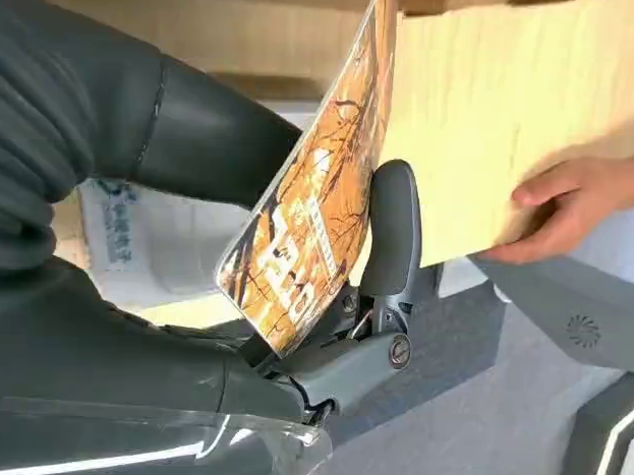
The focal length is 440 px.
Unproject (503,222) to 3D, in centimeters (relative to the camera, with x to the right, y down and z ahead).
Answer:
(15.3, -1.3, 34.6)

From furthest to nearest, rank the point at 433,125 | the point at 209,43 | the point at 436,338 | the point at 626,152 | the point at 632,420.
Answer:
the point at 632,420
the point at 436,338
the point at 626,152
the point at 433,125
the point at 209,43

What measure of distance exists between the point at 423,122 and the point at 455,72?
1.50 inches

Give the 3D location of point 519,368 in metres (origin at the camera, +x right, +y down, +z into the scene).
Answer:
(1.005, 0.653, 2.083)

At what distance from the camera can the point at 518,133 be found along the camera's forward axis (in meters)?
0.322

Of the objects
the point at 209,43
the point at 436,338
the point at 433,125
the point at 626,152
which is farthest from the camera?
the point at 436,338

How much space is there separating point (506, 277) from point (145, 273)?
1.239m

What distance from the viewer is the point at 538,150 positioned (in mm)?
343

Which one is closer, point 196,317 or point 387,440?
point 196,317

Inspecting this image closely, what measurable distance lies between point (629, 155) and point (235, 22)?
43.1cm

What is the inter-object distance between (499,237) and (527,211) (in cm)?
3.9

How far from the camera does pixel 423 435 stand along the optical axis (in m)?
1.797

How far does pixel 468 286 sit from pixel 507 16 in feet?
4.512

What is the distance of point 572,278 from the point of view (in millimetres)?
1138

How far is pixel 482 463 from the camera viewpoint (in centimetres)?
219.0

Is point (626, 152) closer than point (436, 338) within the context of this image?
Yes

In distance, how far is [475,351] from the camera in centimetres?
180.6

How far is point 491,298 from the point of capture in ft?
5.651

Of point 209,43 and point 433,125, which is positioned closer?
point 209,43

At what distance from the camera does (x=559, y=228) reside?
1.128 feet

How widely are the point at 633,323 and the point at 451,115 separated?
3.315 feet

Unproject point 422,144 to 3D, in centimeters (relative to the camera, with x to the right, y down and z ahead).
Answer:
(6.7, -5.9, 27.4)

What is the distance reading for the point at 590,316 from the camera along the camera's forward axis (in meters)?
1.062
